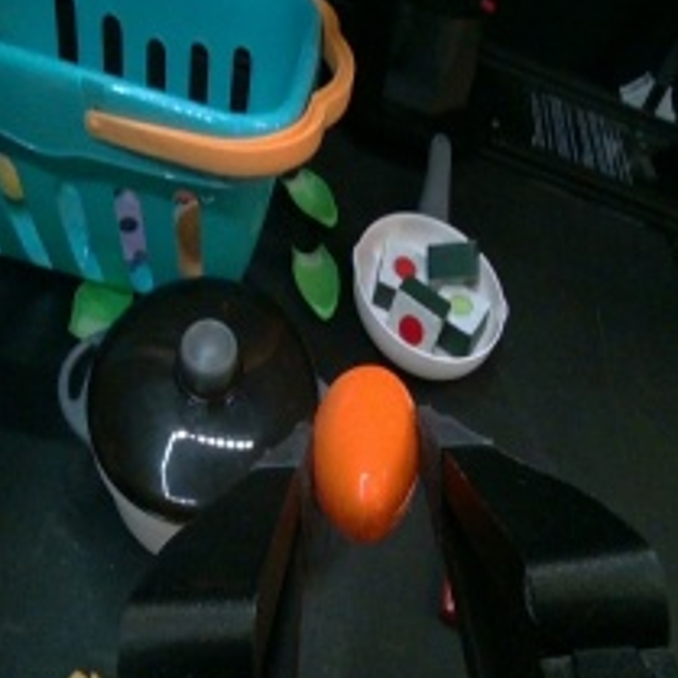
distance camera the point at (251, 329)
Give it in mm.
252 millimetres from the camera.
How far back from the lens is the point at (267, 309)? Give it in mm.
263 millimetres, roughly.
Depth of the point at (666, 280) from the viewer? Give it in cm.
Roughly 46.0 centimetres from the viewpoint.
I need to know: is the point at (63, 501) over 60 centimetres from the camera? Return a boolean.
false
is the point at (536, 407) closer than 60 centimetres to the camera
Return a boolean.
true
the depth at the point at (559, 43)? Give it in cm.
I'd say 71.6 centimetres.
